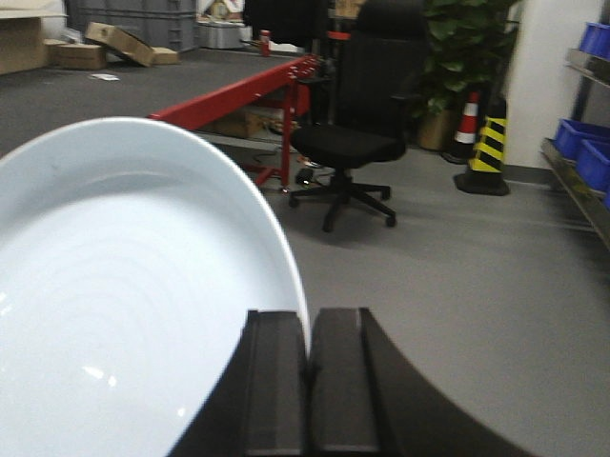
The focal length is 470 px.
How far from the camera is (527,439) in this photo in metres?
1.346

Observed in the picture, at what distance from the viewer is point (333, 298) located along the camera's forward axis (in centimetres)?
192.5

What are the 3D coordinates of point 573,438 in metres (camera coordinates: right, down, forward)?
(0.771, 0.646, 1.352)

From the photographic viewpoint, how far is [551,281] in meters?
2.079

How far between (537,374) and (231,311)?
170.2 cm

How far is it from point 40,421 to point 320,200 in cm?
267.3

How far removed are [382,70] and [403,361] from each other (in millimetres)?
2557

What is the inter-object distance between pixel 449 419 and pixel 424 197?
9.575 ft

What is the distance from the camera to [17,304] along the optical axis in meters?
0.176

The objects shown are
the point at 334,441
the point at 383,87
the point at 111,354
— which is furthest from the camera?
the point at 383,87

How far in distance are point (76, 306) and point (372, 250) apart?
216.2 centimetres

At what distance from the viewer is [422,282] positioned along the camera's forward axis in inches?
80.72

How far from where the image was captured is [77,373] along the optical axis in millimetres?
166

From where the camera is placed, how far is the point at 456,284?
2.040 m

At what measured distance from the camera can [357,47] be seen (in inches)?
100.55

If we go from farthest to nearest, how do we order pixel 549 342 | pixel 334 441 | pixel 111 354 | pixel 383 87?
pixel 383 87, pixel 549 342, pixel 111 354, pixel 334 441

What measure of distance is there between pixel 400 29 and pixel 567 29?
1075 mm

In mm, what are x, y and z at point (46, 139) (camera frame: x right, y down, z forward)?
(-98, -28, 182)

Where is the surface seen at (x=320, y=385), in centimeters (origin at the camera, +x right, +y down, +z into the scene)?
(0.3, 3.3, 9.0)

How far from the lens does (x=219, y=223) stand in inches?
6.85

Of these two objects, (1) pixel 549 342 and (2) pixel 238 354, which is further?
(1) pixel 549 342

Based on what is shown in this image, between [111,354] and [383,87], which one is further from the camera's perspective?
[383,87]

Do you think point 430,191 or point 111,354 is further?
point 430,191
